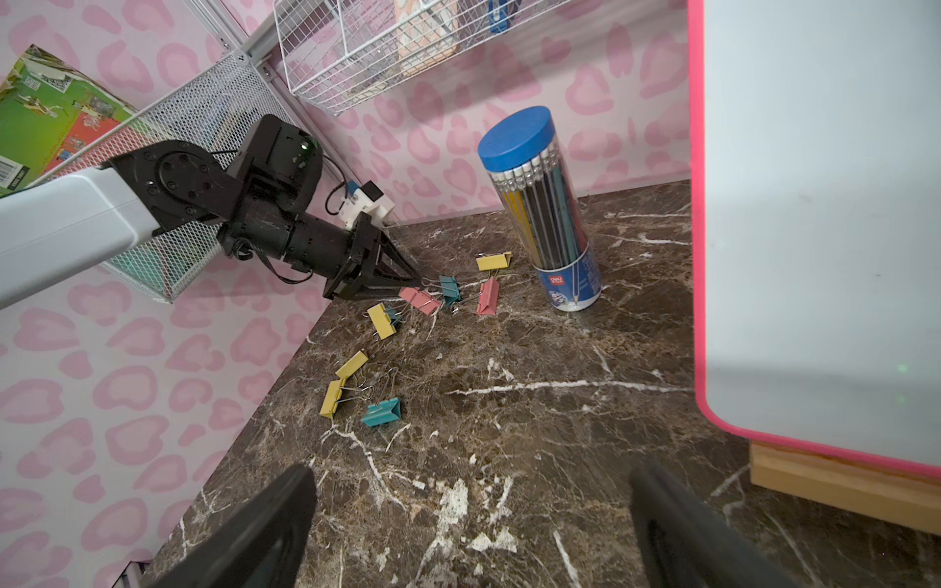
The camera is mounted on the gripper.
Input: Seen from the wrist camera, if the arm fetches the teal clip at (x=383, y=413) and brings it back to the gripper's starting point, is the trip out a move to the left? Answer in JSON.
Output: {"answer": "yes"}
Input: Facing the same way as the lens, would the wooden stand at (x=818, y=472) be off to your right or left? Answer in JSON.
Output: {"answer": "right"}
